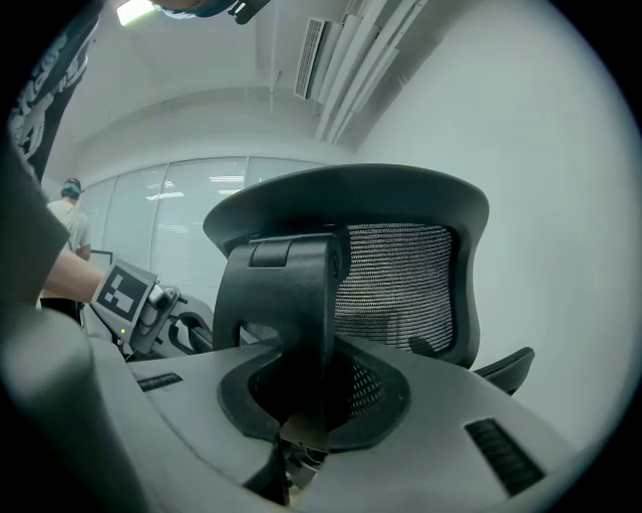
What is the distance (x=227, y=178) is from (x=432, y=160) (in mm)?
1942

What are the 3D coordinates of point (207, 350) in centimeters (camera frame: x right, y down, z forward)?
(-16.1, 13.5, 16.3)

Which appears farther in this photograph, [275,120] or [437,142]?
[275,120]

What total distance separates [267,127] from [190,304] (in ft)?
7.487

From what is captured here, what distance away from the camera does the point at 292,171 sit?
64.51 inches

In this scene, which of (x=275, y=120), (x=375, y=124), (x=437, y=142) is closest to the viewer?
(x=437, y=142)

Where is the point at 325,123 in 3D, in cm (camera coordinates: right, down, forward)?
(5.3, -157.5, 147.5)

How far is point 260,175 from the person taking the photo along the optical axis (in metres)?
1.544

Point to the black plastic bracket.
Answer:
(286,302)

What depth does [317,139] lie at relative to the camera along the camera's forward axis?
1723 mm

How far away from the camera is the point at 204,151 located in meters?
1.362

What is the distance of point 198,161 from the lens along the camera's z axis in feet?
4.441

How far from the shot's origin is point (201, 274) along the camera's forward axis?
134.7 centimetres

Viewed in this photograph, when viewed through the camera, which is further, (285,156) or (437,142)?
(285,156)

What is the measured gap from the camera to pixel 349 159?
183.3cm

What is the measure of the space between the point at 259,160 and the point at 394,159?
1.468 meters

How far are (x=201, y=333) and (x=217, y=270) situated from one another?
150.4cm

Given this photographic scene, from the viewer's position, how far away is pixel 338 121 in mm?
1429
